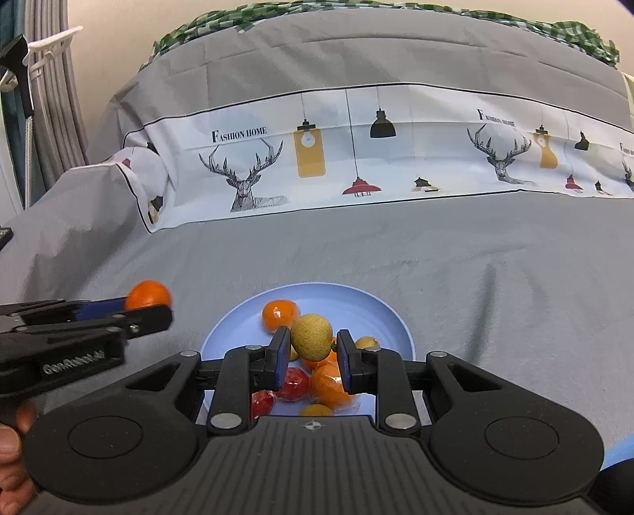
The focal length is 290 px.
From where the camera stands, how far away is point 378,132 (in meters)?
0.598

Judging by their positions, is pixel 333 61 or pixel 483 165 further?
pixel 483 165

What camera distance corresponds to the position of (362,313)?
31.1 centimetres

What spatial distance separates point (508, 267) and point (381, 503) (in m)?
0.411

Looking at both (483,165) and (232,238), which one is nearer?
(232,238)

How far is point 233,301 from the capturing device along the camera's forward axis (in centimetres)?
36.8

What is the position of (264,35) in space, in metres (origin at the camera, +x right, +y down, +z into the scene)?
(-0.118, -0.534, 0.530)

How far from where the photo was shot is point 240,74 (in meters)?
0.566

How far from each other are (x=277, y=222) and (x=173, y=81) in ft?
1.537

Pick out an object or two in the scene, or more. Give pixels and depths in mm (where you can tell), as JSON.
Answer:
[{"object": "sofa seat", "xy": [495, 269], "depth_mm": 352}, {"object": "small yellow-brown fruit", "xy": [312, 337], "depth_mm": 134}, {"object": "drying rack", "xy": [36, 56]}, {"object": "plate", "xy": [357, 307], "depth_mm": 316}]

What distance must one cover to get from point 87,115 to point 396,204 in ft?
3.668

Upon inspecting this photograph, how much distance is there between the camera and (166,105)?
57.4 centimetres

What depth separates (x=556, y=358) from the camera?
22.0 centimetres

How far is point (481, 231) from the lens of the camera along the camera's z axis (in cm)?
43.5

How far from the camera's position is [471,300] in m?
0.315

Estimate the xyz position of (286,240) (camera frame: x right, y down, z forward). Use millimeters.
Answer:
(-45, -42, 480)

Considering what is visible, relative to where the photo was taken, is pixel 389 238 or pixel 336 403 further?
pixel 389 238

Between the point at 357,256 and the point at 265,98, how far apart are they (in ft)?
1.433
